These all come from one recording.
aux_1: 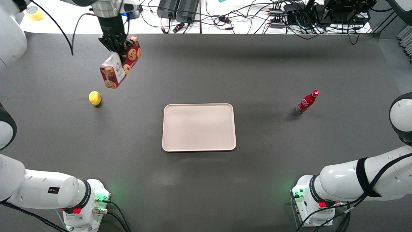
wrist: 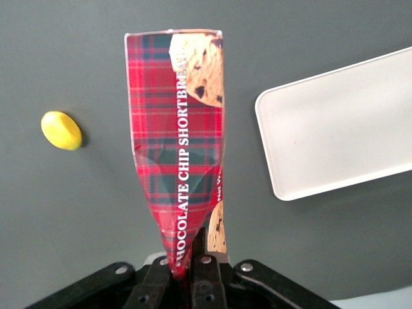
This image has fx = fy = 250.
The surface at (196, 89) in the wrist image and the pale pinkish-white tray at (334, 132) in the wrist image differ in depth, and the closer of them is the surface at (196, 89) in the wrist image.
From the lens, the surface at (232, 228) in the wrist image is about 64 centimeters away.
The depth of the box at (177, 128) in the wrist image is 11 centimeters.
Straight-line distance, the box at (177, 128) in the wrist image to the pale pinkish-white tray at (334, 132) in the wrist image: 52 centimeters.
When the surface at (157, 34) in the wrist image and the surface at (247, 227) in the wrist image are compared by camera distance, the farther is the surface at (247, 227) in the wrist image.
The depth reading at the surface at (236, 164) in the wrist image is 57 centimeters.
